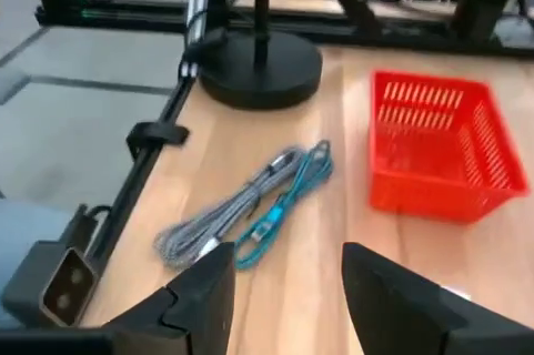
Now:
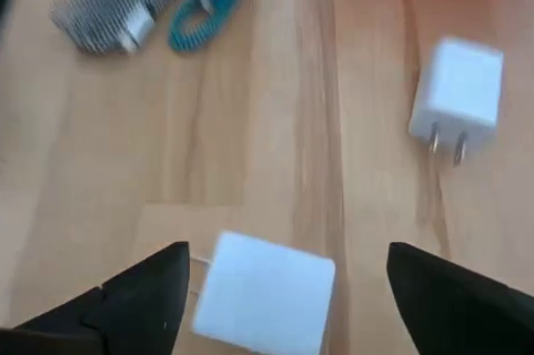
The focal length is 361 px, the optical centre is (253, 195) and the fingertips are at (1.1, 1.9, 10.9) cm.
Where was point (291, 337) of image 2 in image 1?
out of view
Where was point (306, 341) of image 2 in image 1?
out of view
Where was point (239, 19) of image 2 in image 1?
[277, 247]
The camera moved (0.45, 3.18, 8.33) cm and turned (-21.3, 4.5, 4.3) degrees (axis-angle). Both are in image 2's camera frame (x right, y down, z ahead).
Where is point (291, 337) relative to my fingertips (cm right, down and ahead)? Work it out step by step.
Match in image 1: out of view, so can't triangulate
Depth by eye ≈ 12.6 cm
Right of the camera = (x - centre x) × depth / focal length = (291 - 253) × 12.6 / 361 = 1.3 cm
Down from the camera = (y - centre y) × depth / focal length = (337 - 195) × 12.6 / 361 = 5.0 cm
Offset = (right, down, depth) - fingertips = (1.3, 5.0, 12.6) - (1.1, 1.9, 10.9) = (0.2, 3.1, 1.7) cm
If I closed now, would that point be between the fingertips? no
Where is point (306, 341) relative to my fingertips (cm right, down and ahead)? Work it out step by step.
Match in image 1: out of view, so can't triangulate
Depth by eye ≈ 12.6 cm
Right of the camera = (x - centre x) × depth / focal length = (306 - 253) × 12.6 / 361 = 1.8 cm
Down from the camera = (y - centre y) × depth / focal length = (341 - 195) × 12.6 / 361 = 5.1 cm
Offset = (right, down, depth) - fingertips = (1.8, 5.1, 12.6) - (1.1, 1.9, 10.9) = (0.7, 3.2, 1.7) cm
If I closed now, would that point be between the fingertips? no
